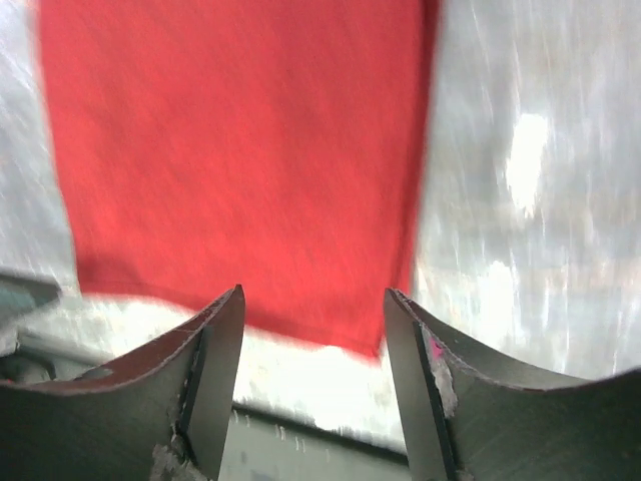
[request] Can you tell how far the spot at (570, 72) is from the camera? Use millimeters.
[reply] 165
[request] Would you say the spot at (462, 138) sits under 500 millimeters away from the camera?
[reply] yes
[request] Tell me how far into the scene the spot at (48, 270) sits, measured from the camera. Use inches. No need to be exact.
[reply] 14
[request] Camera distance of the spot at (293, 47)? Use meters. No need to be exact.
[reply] 0.20
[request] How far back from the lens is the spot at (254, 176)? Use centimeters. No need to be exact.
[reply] 24
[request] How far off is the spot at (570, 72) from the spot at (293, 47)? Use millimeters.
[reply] 129
